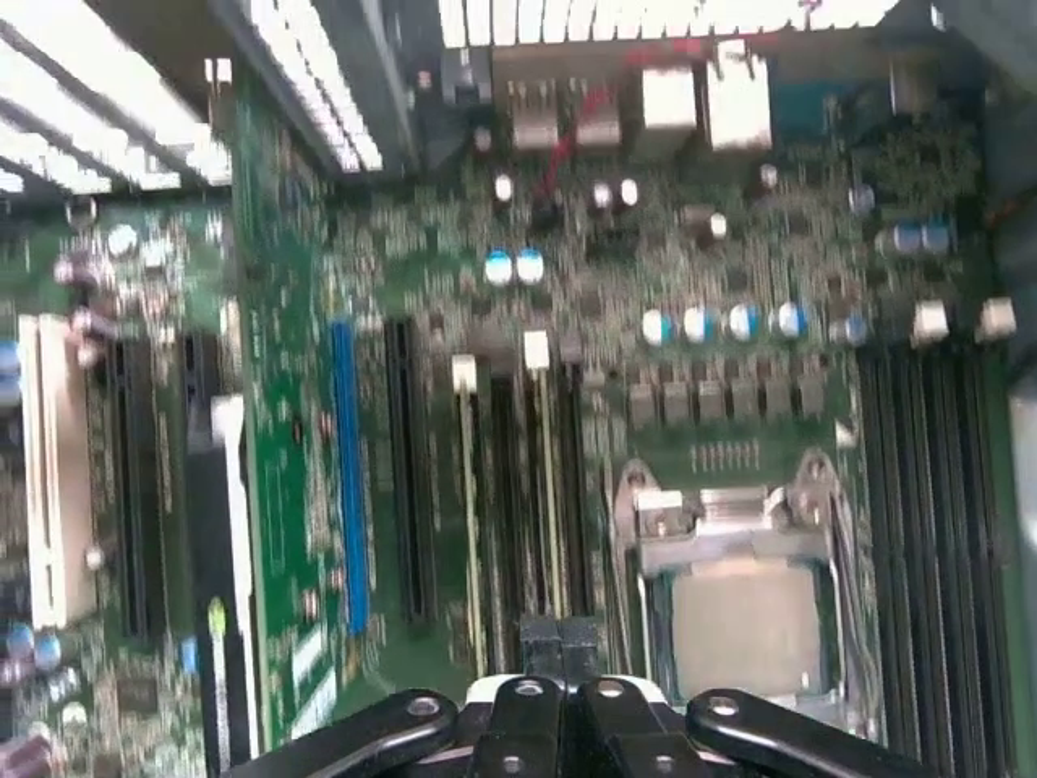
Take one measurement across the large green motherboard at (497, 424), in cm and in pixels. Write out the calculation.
Physical size ≈ 28.2 cm
Edge pixels: (90, 426), (1005, 423)
Apparent size = √((1005 − 90)² + (426 − 423)²) = 915 px
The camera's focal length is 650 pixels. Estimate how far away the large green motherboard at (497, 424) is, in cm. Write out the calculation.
Distance = focal length × physical size / apparent size = 650 × 28.2 / 915 = 20.0 cm
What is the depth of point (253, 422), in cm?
12.4
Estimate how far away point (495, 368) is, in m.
0.187
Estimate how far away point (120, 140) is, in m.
0.160
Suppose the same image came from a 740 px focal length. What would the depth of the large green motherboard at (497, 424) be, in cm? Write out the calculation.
Distance = focal length × physical size / apparent size = 740 × 28.2 / 915 = 22.8 cm
